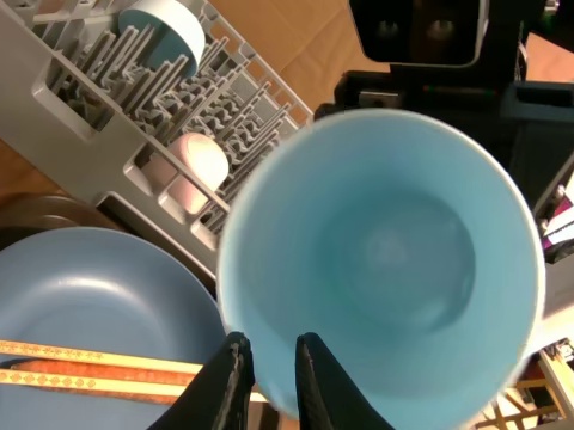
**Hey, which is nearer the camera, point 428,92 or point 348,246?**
Point 348,246.

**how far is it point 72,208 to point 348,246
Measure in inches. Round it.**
11 in.

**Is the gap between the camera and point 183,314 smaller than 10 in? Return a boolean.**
False

